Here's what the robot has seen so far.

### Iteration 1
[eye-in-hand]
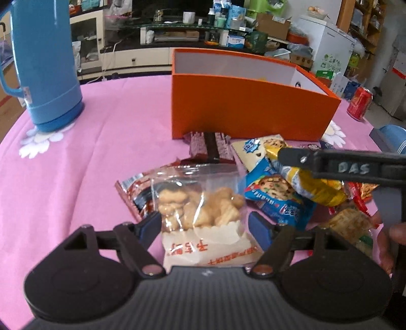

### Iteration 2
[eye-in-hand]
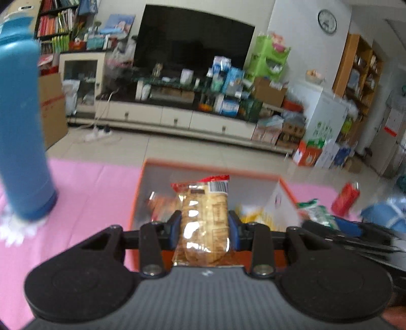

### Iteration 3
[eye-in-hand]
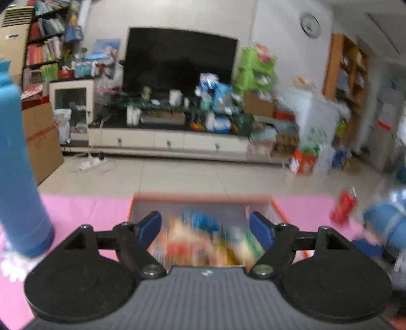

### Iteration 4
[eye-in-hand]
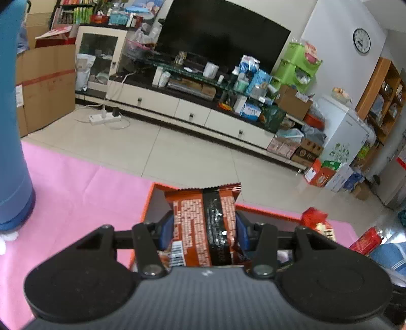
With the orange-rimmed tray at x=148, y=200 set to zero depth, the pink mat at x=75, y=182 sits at 0.080 m.
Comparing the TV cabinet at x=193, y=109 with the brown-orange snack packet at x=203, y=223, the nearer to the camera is the brown-orange snack packet.
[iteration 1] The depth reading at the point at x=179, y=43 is 1.268 m.
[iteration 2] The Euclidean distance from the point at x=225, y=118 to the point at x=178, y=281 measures 1.566 m.
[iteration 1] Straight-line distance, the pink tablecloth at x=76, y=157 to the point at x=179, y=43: 1.434 m.
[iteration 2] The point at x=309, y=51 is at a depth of 1.783 m.
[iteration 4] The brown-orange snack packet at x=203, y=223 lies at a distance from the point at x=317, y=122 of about 1.810 m.
